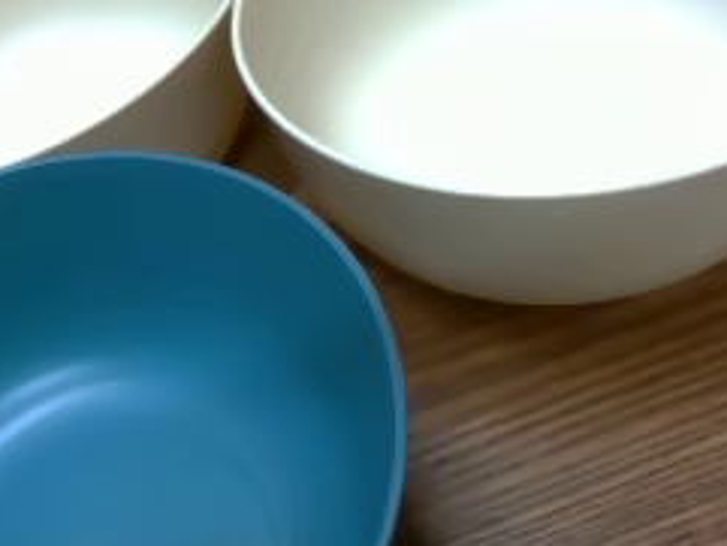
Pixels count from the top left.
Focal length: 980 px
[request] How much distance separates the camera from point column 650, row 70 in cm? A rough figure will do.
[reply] About 32 cm.
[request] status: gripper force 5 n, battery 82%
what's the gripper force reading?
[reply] the gripper force is 5 n.
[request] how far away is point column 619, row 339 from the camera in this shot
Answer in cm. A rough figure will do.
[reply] About 26 cm.
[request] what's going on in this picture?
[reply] a close-up of a blue bowl and two off-white bowls sitting close together on a wooden surface.
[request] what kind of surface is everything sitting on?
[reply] a brown wood-grain surface
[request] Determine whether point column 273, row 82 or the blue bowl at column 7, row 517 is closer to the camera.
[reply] The blue bowl at column 7, row 517.
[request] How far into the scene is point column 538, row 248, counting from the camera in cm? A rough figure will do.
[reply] About 23 cm.
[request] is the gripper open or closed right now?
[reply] can't tell, no gripper in view
